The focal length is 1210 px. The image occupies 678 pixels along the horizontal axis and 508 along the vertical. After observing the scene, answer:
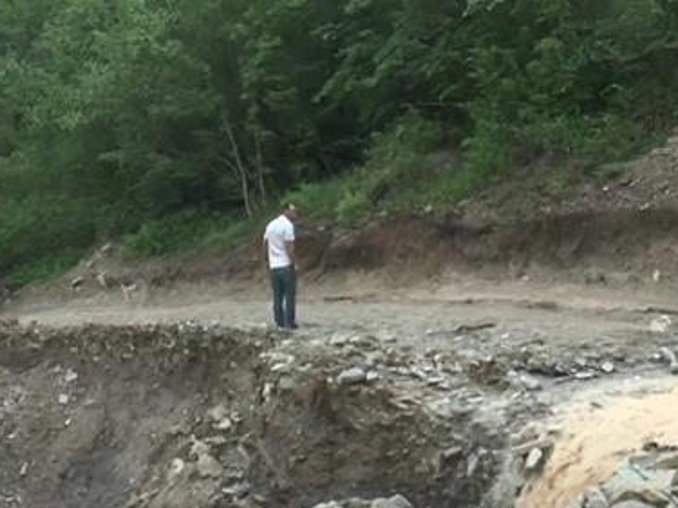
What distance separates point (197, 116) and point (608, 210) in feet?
32.2

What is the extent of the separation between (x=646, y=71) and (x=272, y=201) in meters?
8.34

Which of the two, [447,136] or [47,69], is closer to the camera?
[447,136]

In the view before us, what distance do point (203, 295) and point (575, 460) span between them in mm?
14416

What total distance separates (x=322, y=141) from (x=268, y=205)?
174 cm

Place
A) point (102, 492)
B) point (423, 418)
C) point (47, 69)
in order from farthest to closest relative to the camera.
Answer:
1. point (47, 69)
2. point (102, 492)
3. point (423, 418)

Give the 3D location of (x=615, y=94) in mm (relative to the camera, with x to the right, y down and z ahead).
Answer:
(4678, -2690, 20647)

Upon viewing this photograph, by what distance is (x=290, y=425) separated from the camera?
1426 cm

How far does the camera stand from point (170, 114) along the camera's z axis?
25.1 meters

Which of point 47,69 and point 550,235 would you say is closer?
point 550,235

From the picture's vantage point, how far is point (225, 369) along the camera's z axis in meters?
16.2

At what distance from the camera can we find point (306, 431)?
14.0 m

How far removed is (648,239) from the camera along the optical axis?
18.2 meters

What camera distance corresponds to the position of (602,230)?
18.8 m

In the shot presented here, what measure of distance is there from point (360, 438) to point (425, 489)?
129cm

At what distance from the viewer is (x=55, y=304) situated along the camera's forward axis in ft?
85.6

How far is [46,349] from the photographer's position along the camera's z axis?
18.9 meters

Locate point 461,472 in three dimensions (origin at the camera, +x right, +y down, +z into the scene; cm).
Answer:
(120, 214, 1188)

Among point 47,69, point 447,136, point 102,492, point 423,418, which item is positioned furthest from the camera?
point 47,69

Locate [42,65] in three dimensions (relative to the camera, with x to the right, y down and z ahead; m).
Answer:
(-8.14, -5.16, 33.21)

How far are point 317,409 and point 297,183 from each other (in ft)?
38.4

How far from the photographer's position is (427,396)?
12968 millimetres

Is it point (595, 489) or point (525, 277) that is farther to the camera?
point (525, 277)
